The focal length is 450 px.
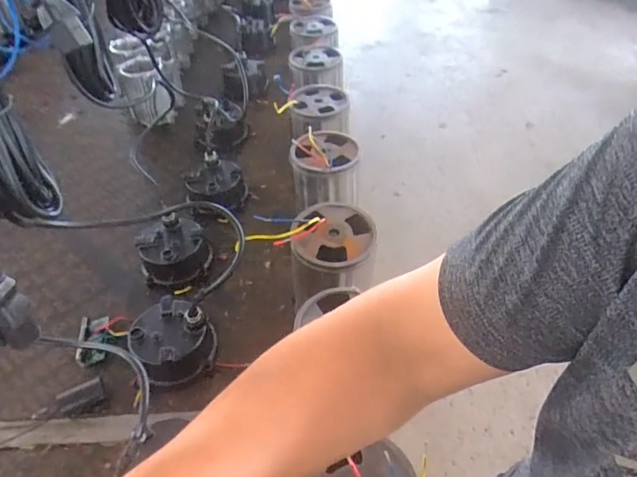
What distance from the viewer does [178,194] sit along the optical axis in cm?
98.6

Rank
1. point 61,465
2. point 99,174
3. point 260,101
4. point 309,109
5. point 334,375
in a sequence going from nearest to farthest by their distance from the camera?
point 334,375 → point 61,465 → point 309,109 → point 99,174 → point 260,101

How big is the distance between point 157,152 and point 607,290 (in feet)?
3.187

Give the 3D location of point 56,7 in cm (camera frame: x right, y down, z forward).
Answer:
(-18.2, -16.1, 31.9)

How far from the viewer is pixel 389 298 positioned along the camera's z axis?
319mm

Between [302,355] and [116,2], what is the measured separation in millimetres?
711

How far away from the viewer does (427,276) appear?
1.046 feet

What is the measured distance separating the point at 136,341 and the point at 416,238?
149.7 centimetres

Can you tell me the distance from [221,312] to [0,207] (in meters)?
0.371

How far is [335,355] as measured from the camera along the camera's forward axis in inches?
12.00

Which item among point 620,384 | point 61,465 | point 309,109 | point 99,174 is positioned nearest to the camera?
point 620,384

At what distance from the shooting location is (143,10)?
2.573ft

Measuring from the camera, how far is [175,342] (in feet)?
2.121

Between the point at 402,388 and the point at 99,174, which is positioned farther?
the point at 99,174

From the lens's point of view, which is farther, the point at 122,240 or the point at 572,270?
the point at 122,240

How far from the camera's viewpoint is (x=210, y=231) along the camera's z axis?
0.854 meters

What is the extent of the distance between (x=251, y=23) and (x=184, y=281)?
0.987 m

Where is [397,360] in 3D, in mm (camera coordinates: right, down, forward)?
(54, 83, 302)

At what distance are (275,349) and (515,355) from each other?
0.162 m

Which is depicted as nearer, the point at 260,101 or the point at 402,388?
the point at 402,388

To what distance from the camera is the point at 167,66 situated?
3.786ft

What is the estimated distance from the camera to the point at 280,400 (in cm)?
30.3

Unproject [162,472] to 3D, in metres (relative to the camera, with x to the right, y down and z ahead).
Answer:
(-0.101, 0.152, 0.294)
